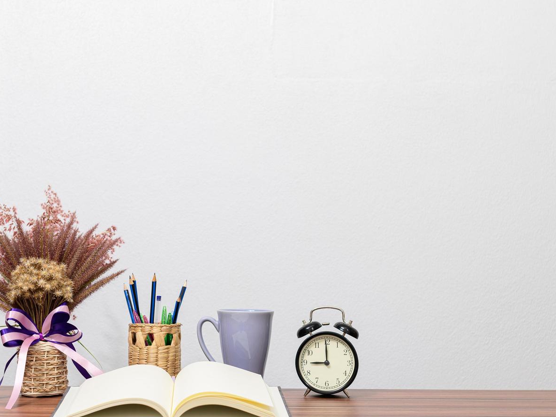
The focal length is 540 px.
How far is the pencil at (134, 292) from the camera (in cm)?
96.7
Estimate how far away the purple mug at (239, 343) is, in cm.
94.6
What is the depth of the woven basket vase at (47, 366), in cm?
89.9
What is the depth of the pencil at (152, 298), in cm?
97.2
